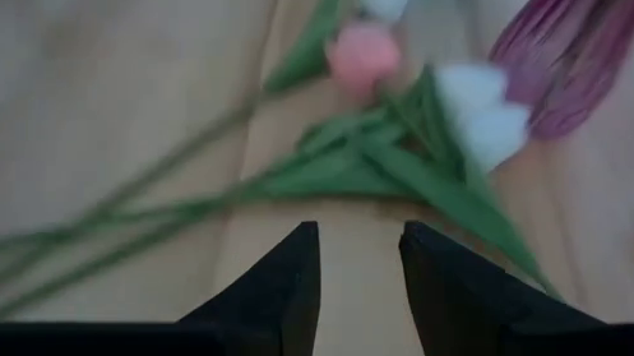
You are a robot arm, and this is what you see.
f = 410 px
Input: How far off is pixel (232, 229) from whoever took this picture? Give it in inches. Round it. Number only.
Output: 8
Input: nearer the camera? pixel (63, 59) or pixel (217, 254)
Output: pixel (217, 254)
Input: How far are pixel (217, 254) and pixel (554, 115) from each other? Give it in inches. Round it. Number only.
Output: 8
Input: How far would I have to move to get from pixel (364, 176) to pixel (63, 59) in a straight line? Give it in inches. Round it. Number only.
Output: 8
